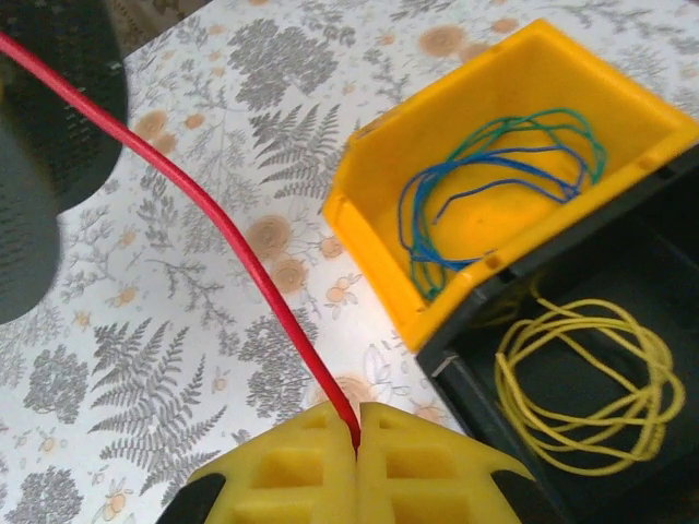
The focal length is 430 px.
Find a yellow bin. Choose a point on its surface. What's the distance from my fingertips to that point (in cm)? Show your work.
Where the fingertips would meet: at (358, 424), depth: about 9.3 cm
Yellow bin: at (537, 70), depth: about 26.7 cm
Ahead = object depth - fingertip depth = 26.7 - 9.3 = 17.4 cm
Right of the fingertips: about 11.6 cm
Down from the fingertips: about -15.7 cm
Total distance = sqrt(ahead^2 + right^2 + down^2) = sqrt(17.4^2 + 11.6^2 + (-15.7)^2) = 26.1 cm
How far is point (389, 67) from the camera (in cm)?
38.9
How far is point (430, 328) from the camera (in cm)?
22.6
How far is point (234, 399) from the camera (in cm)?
29.2
